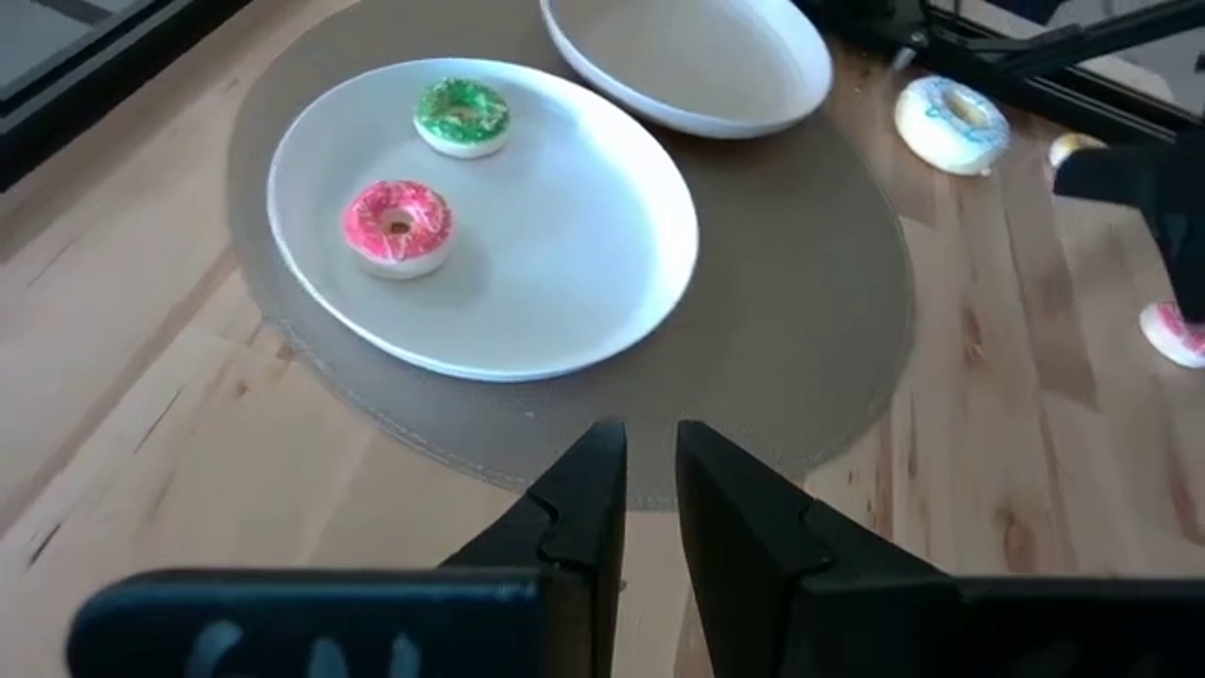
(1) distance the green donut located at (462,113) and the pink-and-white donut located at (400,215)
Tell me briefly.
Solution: My estimate is 7.6 cm.
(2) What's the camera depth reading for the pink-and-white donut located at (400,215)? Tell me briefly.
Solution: Approximately 28.3 cm.
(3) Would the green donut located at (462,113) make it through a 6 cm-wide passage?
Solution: Yes
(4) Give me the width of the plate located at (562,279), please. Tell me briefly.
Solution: I'd say 20.1 cm.
